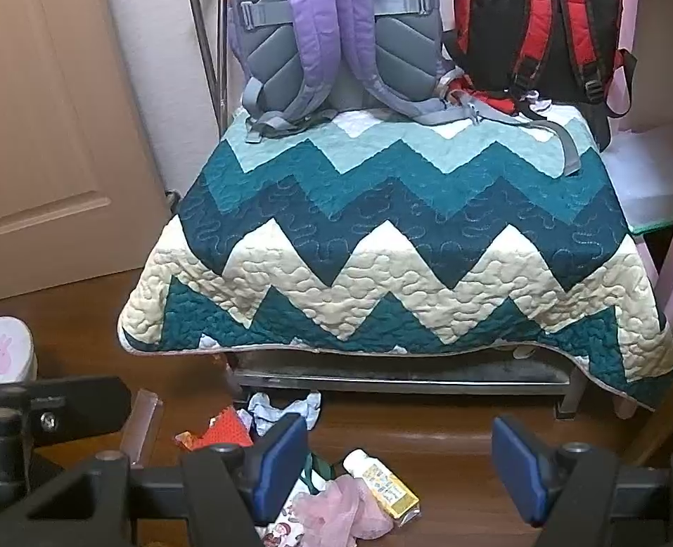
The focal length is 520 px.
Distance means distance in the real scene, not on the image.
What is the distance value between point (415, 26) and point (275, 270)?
0.412 m

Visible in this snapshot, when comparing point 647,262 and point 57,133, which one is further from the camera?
point 57,133

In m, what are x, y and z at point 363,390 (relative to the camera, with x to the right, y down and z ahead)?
(0.040, 0.181, 0.802)

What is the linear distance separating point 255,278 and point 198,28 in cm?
51.2

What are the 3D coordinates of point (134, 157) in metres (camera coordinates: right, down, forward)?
(-0.432, -0.246, 1.041)

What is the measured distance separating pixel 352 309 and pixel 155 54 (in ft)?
2.330

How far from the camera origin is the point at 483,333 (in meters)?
0.651

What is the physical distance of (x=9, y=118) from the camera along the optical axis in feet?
3.038

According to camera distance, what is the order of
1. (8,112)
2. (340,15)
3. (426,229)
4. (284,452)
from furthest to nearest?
(8,112), (340,15), (426,229), (284,452)

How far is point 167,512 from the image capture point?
3.48 inches

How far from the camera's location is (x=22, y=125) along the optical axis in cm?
94.4

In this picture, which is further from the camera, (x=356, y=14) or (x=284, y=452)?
(x=356, y=14)

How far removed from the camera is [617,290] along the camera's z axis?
55.8 cm

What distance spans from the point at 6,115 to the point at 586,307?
1.135 metres

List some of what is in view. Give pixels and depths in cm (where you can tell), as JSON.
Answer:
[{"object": "white crumpled tissue", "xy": [282, 407]}, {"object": "crumpled pink wrapper", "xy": [335, 515], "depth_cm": 64.7}, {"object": "small yellow-labelled plastic bottle", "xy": [381, 481], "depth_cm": 71.9}, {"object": "clear plastic strip", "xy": [145, 422]}, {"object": "teal-and-cream zigzag quilt", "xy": [391, 245], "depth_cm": 59.3}, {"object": "red scrap", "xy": [225, 427], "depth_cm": 80.4}]

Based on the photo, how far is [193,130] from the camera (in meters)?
1.094

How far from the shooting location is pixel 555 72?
0.746 m

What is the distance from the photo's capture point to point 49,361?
1.056m
